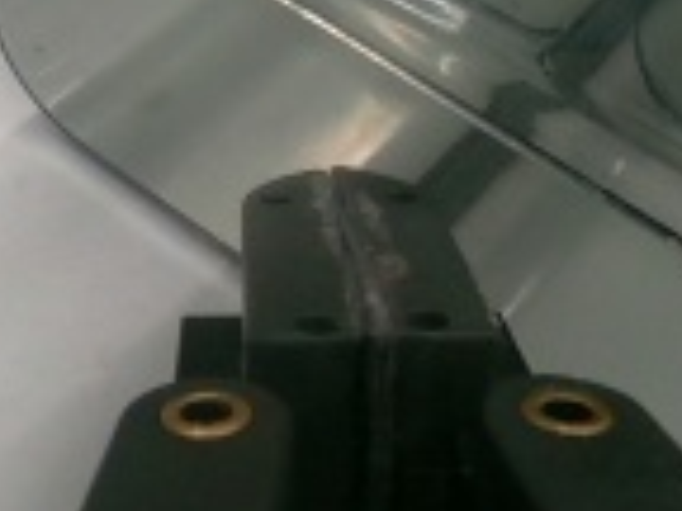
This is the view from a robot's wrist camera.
Do you think the spot at 224,300 or the spot at 419,343 is closer to the camera?
Answer:
The spot at 419,343
From the camera, how far is the spot at 125,309? (Unit: inches)
Answer:
About 5.0 in
Is the spot at 224,153 more in the foreground than the spot at 404,385?
Answer:
No
